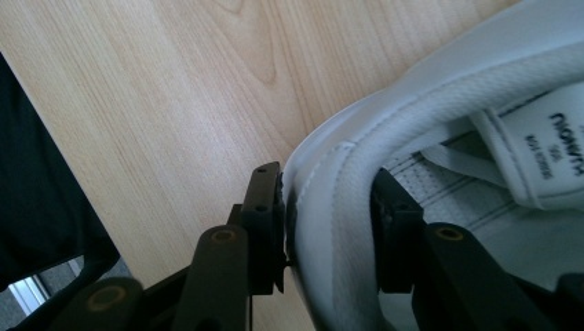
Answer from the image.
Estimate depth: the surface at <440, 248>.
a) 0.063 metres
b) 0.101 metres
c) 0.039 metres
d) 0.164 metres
a) 0.063 metres

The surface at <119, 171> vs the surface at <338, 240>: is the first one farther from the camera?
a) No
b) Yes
b) Yes

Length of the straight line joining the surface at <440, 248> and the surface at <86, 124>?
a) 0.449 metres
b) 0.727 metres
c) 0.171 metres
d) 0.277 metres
c) 0.171 metres

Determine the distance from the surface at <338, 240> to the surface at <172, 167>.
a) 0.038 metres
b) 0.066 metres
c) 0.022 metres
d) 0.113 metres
d) 0.113 metres

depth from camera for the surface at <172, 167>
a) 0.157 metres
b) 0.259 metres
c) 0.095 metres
a) 0.157 metres

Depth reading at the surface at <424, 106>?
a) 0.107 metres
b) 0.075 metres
b) 0.075 metres

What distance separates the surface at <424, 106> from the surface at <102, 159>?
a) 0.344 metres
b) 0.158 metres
b) 0.158 metres

